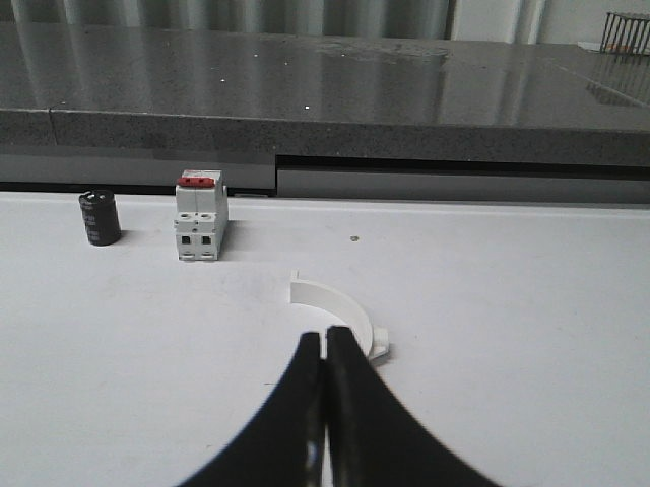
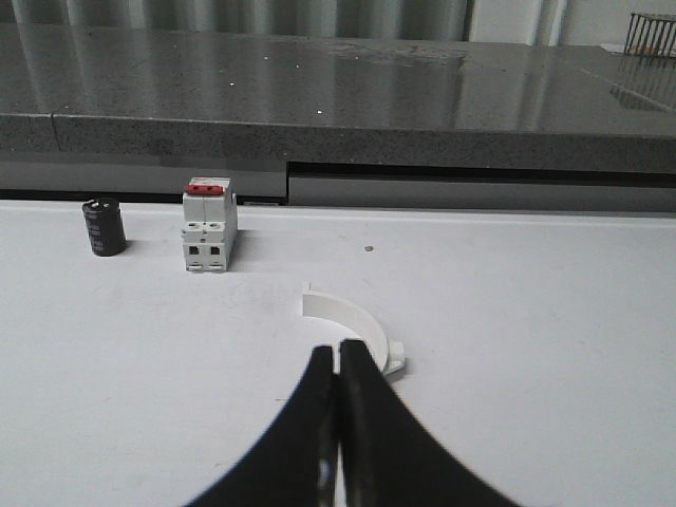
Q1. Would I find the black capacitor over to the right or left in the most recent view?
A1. left

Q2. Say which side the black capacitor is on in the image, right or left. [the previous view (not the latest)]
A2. left

